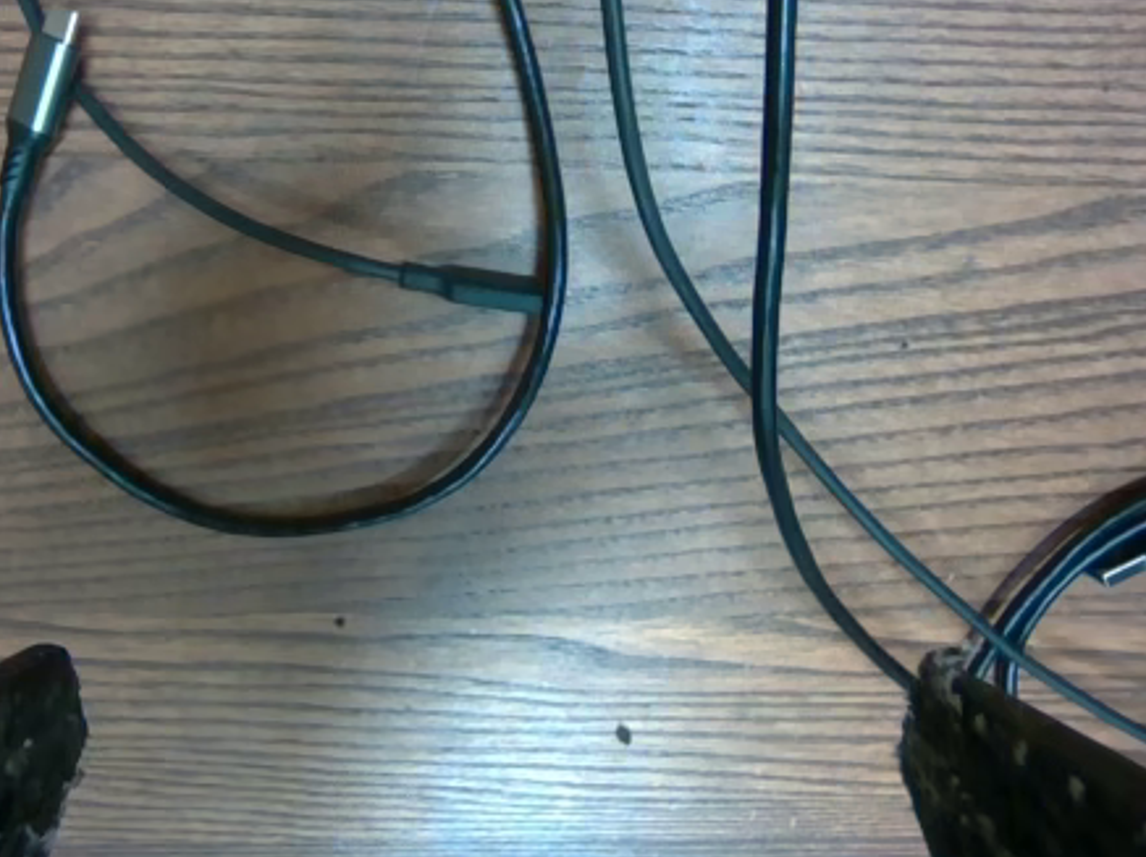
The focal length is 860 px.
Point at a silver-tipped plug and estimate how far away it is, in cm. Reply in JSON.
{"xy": [48, 58], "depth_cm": 19.0}
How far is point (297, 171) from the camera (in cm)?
20.8
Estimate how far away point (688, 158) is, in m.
0.211
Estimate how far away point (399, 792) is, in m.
0.248
